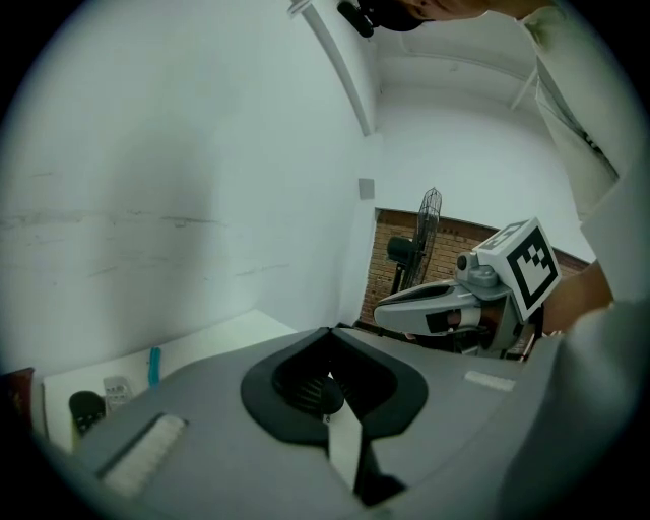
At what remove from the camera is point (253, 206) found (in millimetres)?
420

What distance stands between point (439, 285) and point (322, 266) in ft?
2.733

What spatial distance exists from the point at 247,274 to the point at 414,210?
1.462m

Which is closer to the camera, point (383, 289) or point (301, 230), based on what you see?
point (301, 230)

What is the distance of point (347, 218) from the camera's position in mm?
1259

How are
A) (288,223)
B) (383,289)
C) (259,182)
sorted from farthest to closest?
(383,289) > (288,223) > (259,182)

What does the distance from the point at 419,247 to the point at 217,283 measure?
3.146 feet

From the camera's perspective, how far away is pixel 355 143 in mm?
1080

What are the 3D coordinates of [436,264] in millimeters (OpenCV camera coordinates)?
(1122, 61, 1395)

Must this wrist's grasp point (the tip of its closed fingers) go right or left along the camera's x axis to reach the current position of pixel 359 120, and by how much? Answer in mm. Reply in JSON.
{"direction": "right", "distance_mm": 256}

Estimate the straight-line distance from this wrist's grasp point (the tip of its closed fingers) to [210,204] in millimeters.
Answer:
390

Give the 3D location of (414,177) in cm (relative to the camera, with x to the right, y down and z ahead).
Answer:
(83.3, -78.2, 125.1)

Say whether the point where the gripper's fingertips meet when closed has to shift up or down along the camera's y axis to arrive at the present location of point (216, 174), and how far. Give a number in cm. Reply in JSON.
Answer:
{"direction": "up", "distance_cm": 25.6}

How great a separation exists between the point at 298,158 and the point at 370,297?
1.617 meters

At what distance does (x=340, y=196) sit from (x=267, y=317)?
882 mm

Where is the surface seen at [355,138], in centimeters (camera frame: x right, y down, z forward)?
(23.1, -98.8, 105.9)

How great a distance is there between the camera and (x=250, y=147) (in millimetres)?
349

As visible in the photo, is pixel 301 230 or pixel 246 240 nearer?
pixel 246 240

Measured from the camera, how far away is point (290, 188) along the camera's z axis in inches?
21.72

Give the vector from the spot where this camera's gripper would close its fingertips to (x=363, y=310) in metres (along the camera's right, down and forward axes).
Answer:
(0.428, 0.586, 1.704)

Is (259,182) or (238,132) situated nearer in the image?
(238,132)

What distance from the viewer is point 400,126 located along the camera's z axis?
121.2cm

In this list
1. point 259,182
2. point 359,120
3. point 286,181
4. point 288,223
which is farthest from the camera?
point 359,120

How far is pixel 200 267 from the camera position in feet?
1.013

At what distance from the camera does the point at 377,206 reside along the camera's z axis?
1.433 meters

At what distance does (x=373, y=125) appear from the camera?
120.8 centimetres

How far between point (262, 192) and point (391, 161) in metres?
1.427
